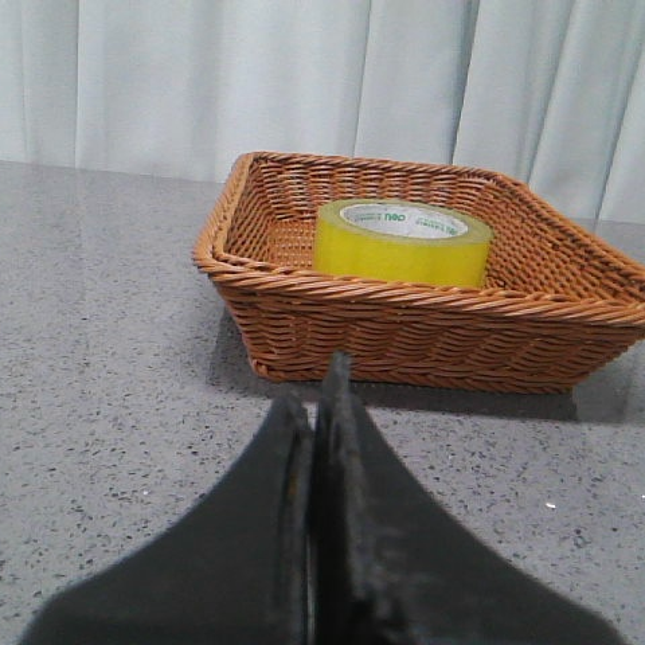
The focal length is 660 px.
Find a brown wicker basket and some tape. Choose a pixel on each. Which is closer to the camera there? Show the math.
Brown wicker basket: at (566, 303), depth ≈ 29.9 cm
Tape: at (401, 241), depth ≈ 37.3 cm
Depths: 29.9 < 37.3
Answer: brown wicker basket
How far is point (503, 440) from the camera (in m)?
0.310
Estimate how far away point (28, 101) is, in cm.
73.5
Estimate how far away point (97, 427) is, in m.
0.286
